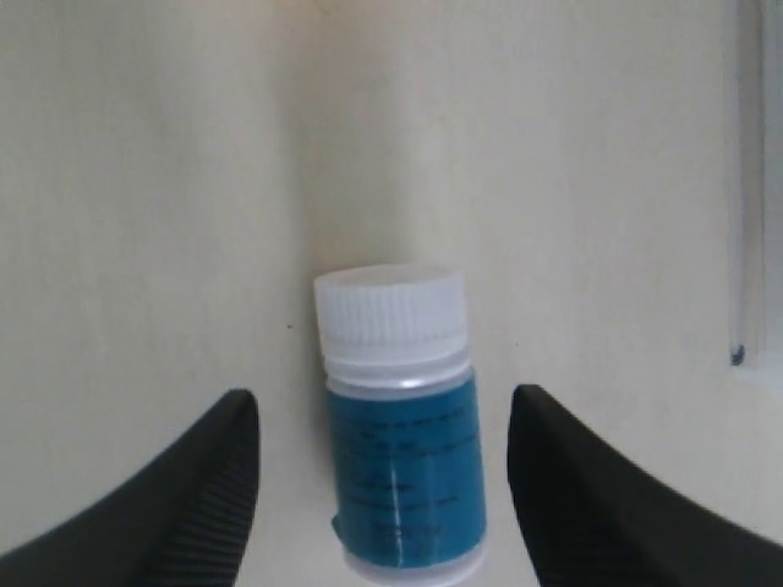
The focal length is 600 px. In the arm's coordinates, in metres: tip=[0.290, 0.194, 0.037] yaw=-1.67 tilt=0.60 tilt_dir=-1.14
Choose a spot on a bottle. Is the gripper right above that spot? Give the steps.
Bottle: pixel (404, 466)
Where the gripper would land: (344, 404)
Gap right in the picture ≈ 0.010 m
Gap up in the picture ≈ -0.013 m
Picture right, in the arm's axes = (cos(yaw), sin(yaw)) = (cos(-1.67), sin(-1.67)) = (-0.099, -0.995)
Picture up, in the arm's axes = (-sin(yaw), cos(yaw)) = (0.995, -0.099)
Move = gap right * picture right + gap up * picture up = 0.010 * (-0.099, -0.995) + (-0.013) * (0.995, -0.099) = (-0.014, -0.009) m
Goal = tip + move = (0.290, 0.194) + (-0.014, -0.009) = (0.276, 0.185) m
Length of the move = sqrt((-0.014)^2 + (-0.009)^2) = 0.017 m
Lined up (within 0.02 m)? 0.017 < 0.02, so yes
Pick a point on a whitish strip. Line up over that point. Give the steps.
Whitish strip: pixel (749, 182)
Where the gripper would land: (344, 404)
Gap right in the picture ≈ 0.192 m
Gap up in the picture ≈ 0.061 m
Picture right, in the arm's axes = (cos(yaw), sin(yaw)) = (cos(-1.67), sin(-1.67)) = (-0.099, -0.995)
Picture up, in the arm's axes = (-sin(yaw), cos(yaw)) = (0.995, -0.099)
Move = gap right * picture right + gap up * picture up = 0.192 * (-0.099, -0.995) + 0.061 * (0.995, -0.099) = (0.042, -0.197) m
Goal = tip + move = (0.290, 0.194) + (0.042, -0.197) = (0.332, -0.003) m
Length of the move = sqrt(0.042^2 + (-0.197)^2) = 0.201 m
Lined up already (within 0.02 m)? 0.201 >= 0.02, so no
